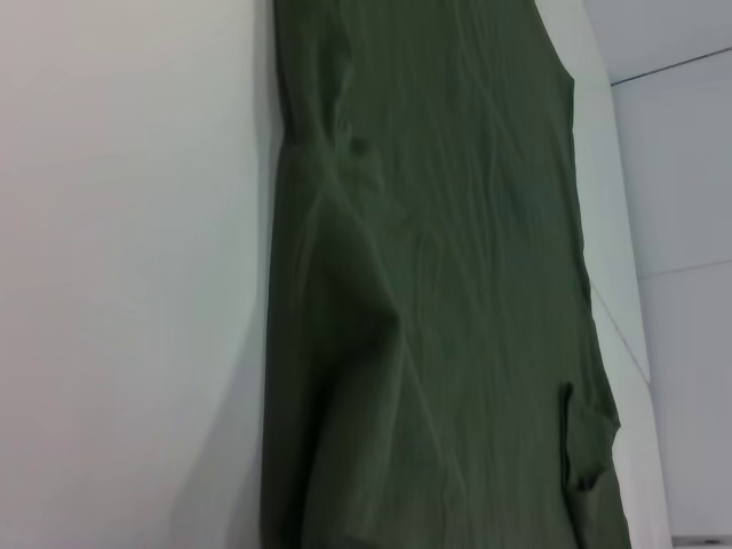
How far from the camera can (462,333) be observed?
1.159ft

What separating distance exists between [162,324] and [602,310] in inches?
25.72

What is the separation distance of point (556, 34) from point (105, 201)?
73.7cm

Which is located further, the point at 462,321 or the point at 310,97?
the point at 462,321

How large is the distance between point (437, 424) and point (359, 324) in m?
0.094

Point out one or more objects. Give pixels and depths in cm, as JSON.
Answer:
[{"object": "shirt", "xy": [436, 285], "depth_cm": 33.3}]

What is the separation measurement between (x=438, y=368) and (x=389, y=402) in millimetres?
100

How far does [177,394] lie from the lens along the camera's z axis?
0.175m

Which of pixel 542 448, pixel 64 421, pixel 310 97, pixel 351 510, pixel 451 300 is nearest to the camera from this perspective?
pixel 64 421

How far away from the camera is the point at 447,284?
34.6 centimetres

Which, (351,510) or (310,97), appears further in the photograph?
(310,97)

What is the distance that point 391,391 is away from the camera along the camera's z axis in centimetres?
22.0

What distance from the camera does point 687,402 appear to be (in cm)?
95.4

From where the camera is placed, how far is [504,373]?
400 mm

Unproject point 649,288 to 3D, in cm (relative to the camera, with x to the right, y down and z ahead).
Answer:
(43.4, 1.5, 105.0)

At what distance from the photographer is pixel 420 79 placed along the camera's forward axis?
371mm

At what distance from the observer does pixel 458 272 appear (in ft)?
1.193

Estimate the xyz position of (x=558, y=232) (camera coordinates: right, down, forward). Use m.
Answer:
(0.172, -0.040, 0.601)
